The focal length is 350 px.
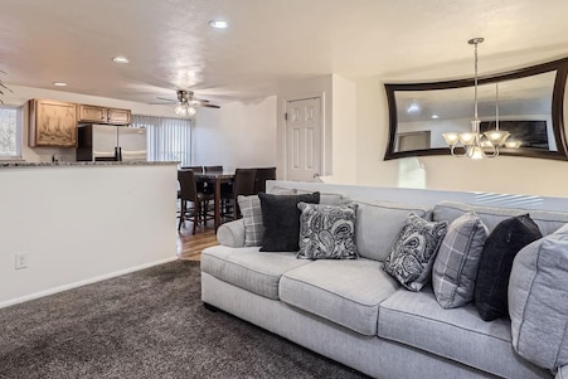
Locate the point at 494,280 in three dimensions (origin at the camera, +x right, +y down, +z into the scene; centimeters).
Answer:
(93, 39, 158)

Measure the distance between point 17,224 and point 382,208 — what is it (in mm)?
2873

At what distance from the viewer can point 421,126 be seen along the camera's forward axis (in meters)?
4.38

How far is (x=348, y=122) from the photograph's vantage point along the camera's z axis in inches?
189

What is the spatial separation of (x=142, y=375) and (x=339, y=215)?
1510mm

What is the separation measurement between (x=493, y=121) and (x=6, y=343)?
4.63 meters

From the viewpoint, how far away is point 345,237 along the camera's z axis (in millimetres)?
2508

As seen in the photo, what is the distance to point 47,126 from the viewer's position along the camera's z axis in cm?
535

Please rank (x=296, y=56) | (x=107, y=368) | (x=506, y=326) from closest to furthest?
(x=506, y=326) → (x=107, y=368) → (x=296, y=56)

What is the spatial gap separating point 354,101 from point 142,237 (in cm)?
324

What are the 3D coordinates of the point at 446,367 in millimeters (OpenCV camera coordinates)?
(723, 781, 1634)

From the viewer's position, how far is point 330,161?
4507 mm

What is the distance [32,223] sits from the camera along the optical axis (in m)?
2.97

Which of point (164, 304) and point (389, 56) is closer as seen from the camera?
point (164, 304)

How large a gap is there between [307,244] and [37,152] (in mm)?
5162

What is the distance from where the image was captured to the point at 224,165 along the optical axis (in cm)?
741

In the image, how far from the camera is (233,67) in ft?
13.5

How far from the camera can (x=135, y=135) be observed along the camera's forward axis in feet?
20.2

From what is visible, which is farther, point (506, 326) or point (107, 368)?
point (107, 368)

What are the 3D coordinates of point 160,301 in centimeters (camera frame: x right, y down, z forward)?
(-99, 89, 294)

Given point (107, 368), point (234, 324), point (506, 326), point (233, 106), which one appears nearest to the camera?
point (506, 326)

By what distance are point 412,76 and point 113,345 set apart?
415cm

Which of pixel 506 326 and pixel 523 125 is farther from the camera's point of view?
pixel 523 125
